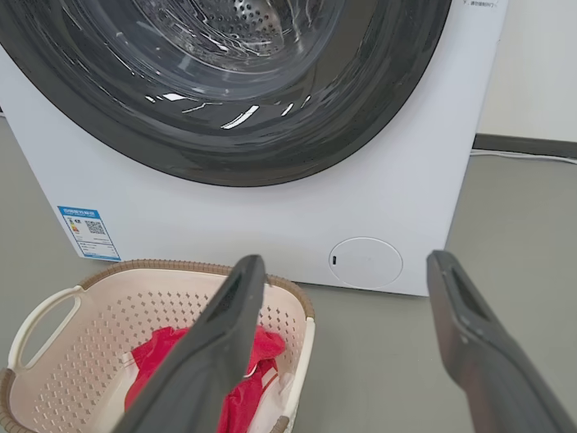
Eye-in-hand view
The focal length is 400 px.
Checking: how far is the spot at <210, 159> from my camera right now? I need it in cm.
50.4
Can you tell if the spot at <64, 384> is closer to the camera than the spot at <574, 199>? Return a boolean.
true
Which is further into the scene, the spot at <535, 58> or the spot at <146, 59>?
spot at <535, 58>
